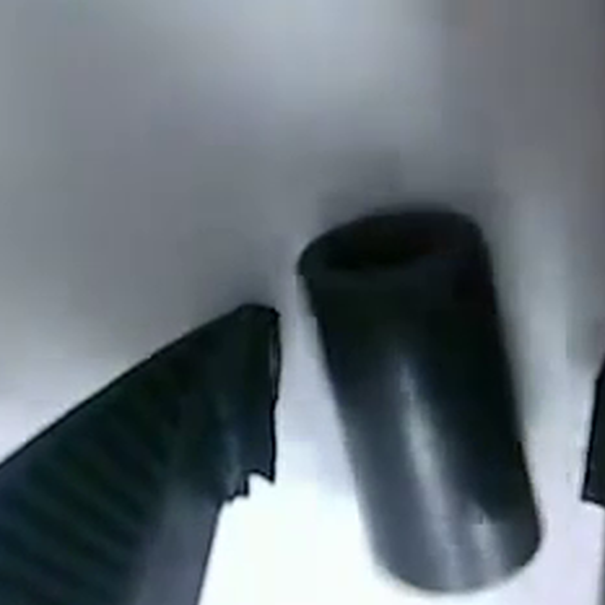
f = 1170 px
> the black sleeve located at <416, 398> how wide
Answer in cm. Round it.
2 centimeters
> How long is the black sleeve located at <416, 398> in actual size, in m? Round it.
0.04 meters
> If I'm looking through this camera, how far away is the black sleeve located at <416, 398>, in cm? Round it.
12 centimeters
